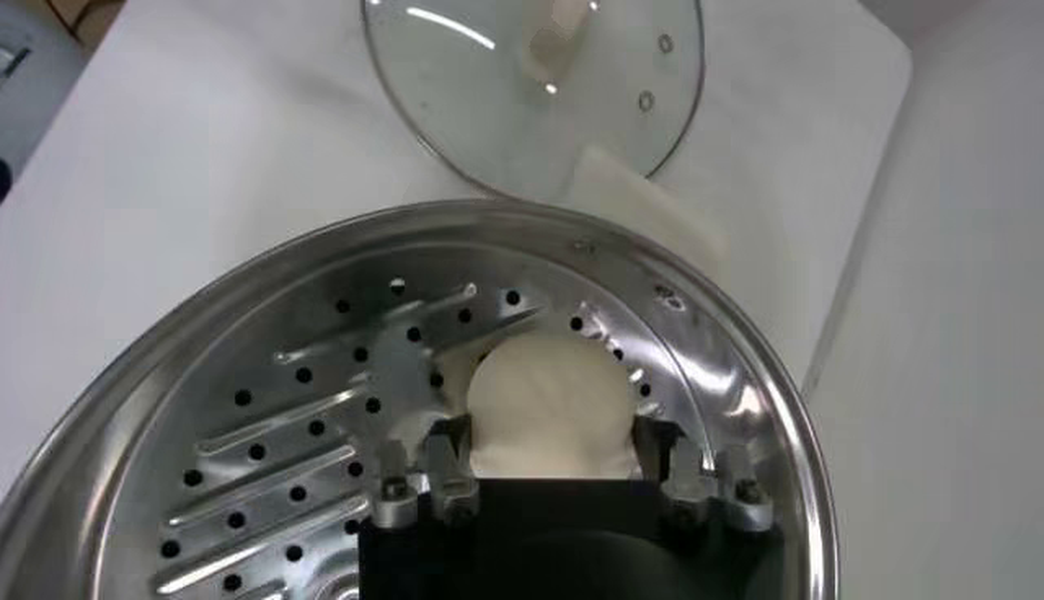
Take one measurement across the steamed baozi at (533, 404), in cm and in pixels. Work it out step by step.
Real size ≈ 7.4 cm
Edge pixels: (467, 404), (637, 404)
Apparent size = 637 − 467 = 170 px
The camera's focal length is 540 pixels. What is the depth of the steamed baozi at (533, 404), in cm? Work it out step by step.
Depth = focal length × real size ÷ apparent size = 540 × 7.4 ÷ 170 = 23.5 cm
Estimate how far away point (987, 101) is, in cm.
46.8
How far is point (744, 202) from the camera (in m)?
0.475
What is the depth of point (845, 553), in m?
0.403
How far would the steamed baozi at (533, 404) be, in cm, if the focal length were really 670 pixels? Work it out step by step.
Depth = focal length × real size ÷ apparent size = 670 × 7.4 ÷ 170 = 29.2 cm
